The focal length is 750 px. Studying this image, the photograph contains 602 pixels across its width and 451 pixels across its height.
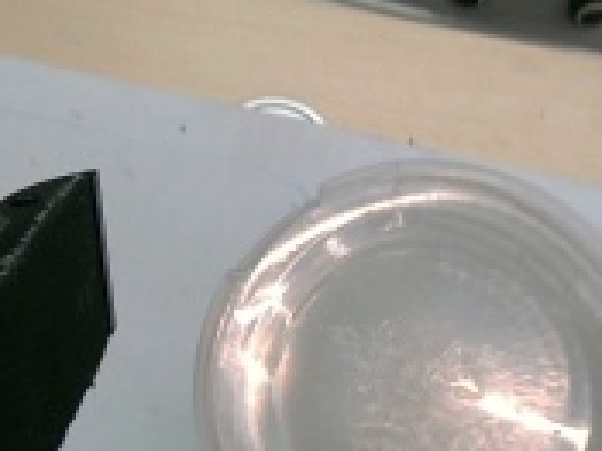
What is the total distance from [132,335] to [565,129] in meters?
0.198

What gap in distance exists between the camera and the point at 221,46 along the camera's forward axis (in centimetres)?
34.1

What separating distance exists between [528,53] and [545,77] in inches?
0.57

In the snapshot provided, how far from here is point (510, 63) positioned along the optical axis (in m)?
0.333

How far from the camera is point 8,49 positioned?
13.47 inches

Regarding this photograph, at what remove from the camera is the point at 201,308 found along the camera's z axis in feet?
0.884

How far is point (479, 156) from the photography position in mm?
315

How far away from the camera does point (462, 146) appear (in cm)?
31.7

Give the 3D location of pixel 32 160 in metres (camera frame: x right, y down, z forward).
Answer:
(-0.106, -0.026, 0.295)

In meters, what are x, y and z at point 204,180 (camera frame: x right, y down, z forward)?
(-0.037, -0.017, 0.289)

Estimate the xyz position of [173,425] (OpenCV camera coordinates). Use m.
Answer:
(-0.042, 0.066, 0.254)

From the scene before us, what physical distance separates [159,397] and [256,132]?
0.107m

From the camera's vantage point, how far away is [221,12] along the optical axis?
1.144 ft

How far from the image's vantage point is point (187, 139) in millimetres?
296

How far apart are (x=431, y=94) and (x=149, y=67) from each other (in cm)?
12.8

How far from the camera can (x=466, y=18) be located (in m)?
1.062
